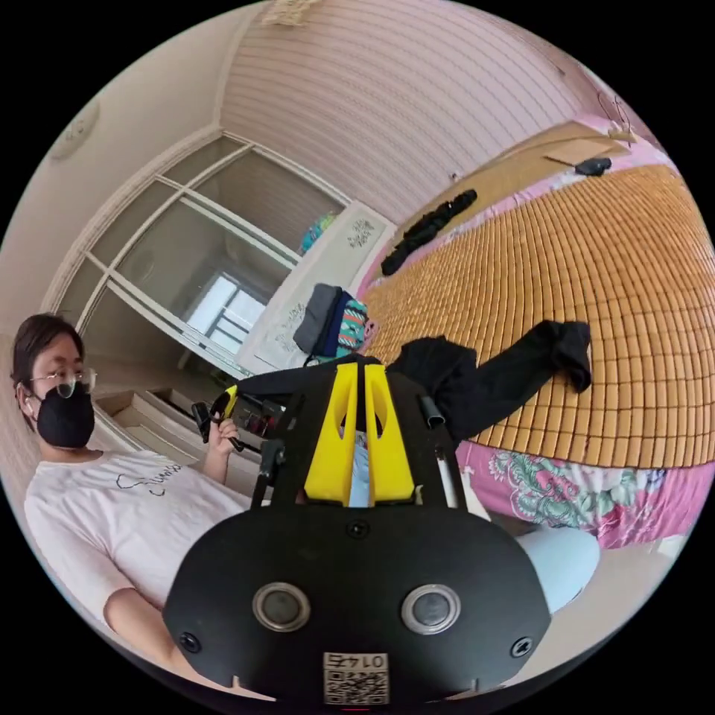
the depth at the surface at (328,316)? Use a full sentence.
Relative to the camera, the surface at (328,316) sits at a depth of 31.6 in.
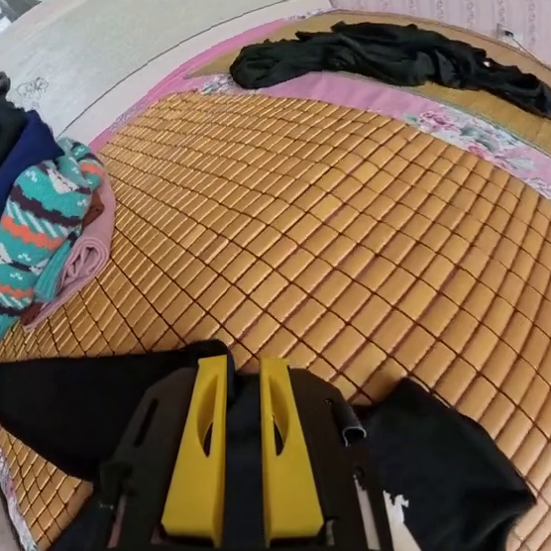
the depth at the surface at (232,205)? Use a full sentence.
Relative to the camera, the surface at (232,205) sits at a depth of 11.8 in.
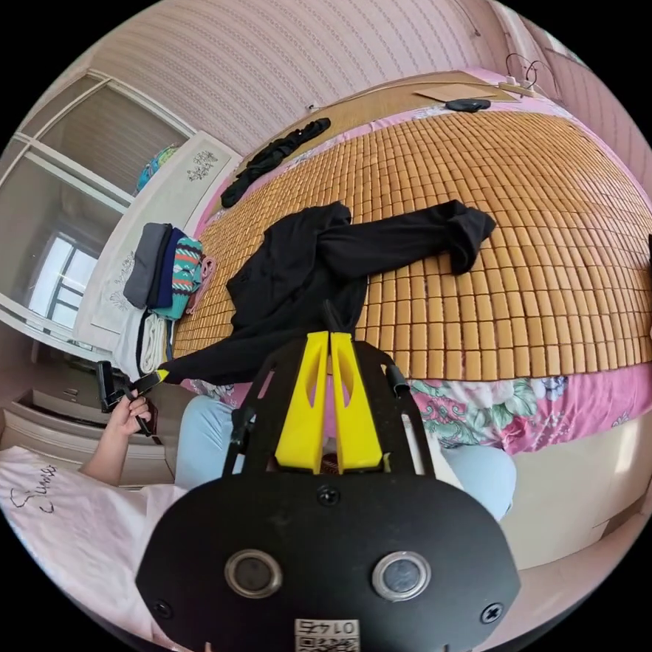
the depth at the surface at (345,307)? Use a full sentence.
Relative to the camera, the surface at (345,307) sits at a depth of 12.3 in.
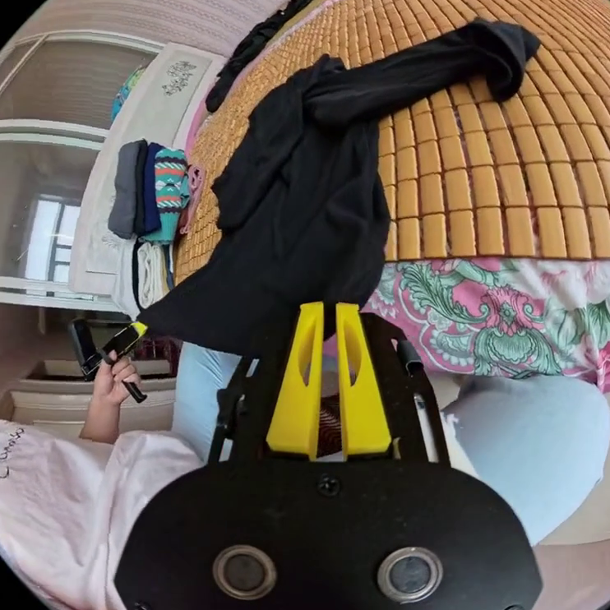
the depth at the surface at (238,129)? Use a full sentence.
Relative to the camera, the surface at (238,129) sits at a depth of 18.1 in.
